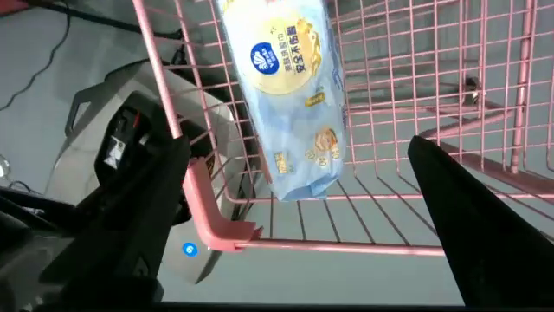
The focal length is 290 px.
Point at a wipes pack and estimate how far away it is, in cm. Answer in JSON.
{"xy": [278, 29], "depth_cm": 22.9}
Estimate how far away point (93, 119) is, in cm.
82.0
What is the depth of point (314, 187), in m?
0.246
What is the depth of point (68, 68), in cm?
103.8
